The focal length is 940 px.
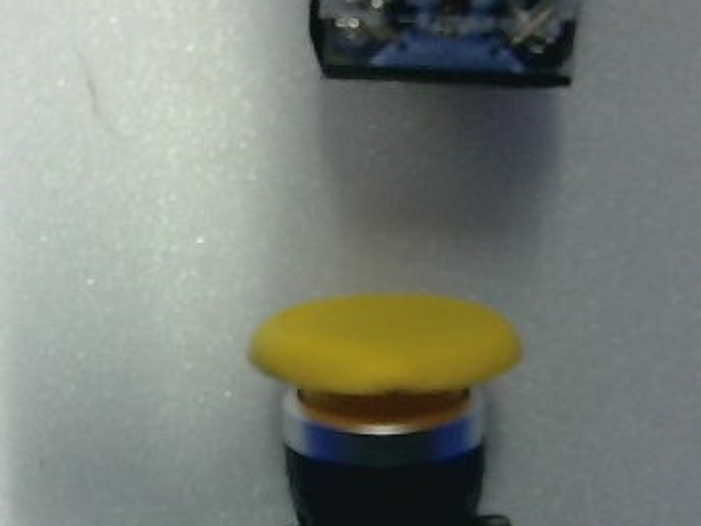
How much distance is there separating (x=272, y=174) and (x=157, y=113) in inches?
0.80

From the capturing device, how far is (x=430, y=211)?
0.503 ft

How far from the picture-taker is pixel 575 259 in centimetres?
15.5

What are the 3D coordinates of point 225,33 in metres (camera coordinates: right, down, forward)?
(-0.020, -0.036, 0.148)

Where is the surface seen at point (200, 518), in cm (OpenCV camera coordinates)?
(-2.5, 4.3, 15.8)

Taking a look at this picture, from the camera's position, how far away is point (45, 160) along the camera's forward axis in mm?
149

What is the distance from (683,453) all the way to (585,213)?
44 mm

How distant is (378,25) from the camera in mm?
122

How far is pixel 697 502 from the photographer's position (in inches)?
6.34

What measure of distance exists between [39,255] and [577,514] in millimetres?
99

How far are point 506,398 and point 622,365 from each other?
0.02m

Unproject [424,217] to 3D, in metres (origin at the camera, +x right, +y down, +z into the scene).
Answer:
(0.012, -0.007, 0.153)

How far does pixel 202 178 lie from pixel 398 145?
32 millimetres

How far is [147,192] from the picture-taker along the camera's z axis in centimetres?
15.1

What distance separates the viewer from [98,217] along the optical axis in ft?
0.49

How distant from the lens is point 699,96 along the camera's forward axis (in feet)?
0.50

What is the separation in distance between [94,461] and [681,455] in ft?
0.32

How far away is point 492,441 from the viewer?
6.25 inches
